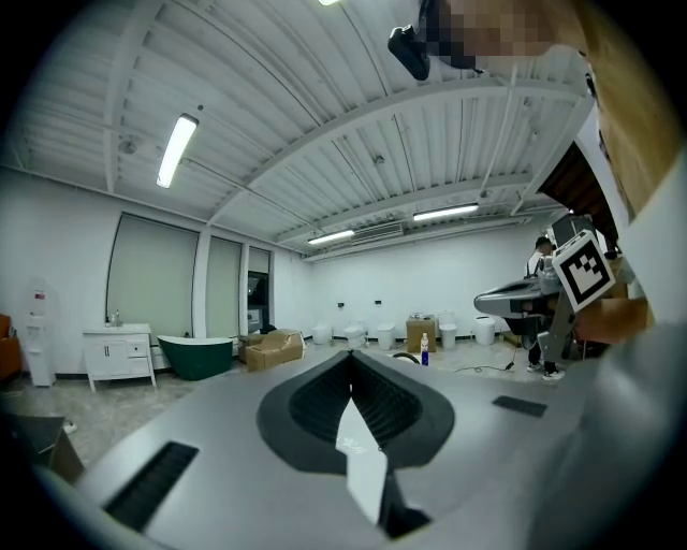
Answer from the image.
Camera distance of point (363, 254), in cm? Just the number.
446

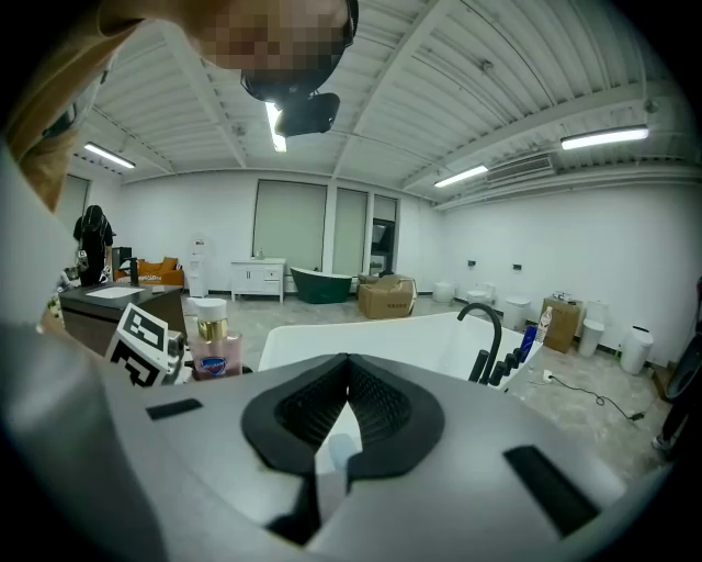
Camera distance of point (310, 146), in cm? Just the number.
240

